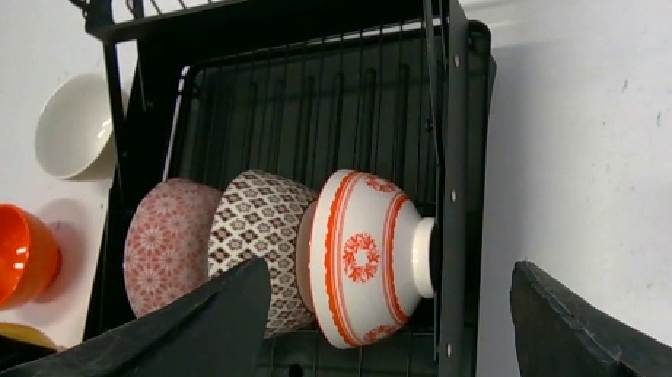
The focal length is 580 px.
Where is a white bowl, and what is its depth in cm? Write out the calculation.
Location: (76, 125)
Edge pixels: (73, 77), (73, 176)
Span in the image = 176 - 77 = 99 px
True span ~ 10.3 cm
Depth = focal length * true span / span in the image = 580 * 10.3 / 99 = 60.3 cm
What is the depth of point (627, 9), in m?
0.446
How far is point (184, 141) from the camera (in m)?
0.532
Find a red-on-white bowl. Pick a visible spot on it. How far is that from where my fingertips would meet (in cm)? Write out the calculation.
Where the fingertips would meet: at (386, 272), depth ~ 14.9 cm
Red-on-white bowl: at (370, 237), depth ~ 32.2 cm
Forward = object depth - fingertip depth = 32.2 - 14.9 = 17.3 cm
Right of the fingertips ~ -1.5 cm
Down from the fingertips ~ 0.2 cm
Total distance = sqrt(forward**2 + right**2 + down**2) = sqrt(17.3**2 + (-1.5)**2 + 0.2**2) = 17.4 cm
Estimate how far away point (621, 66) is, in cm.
43.7
